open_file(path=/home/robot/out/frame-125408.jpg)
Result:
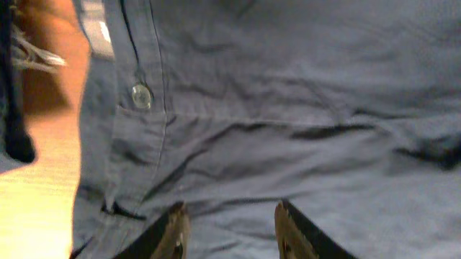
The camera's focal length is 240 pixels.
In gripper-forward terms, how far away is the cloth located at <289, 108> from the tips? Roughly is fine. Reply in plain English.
12 cm ahead.

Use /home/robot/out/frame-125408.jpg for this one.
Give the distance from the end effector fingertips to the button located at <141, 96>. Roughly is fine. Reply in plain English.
roughly 13 cm

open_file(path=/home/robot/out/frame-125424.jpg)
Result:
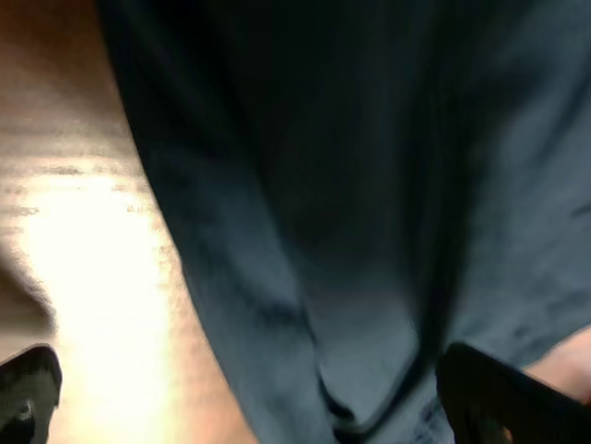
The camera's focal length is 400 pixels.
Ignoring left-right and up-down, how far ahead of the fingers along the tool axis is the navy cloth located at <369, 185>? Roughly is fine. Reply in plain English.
About 4 cm.

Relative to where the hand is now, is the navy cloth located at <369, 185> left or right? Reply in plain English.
Pretty sure it's right.

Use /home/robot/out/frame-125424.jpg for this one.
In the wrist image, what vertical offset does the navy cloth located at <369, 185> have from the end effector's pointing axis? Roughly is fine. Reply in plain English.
It's 3 cm up.

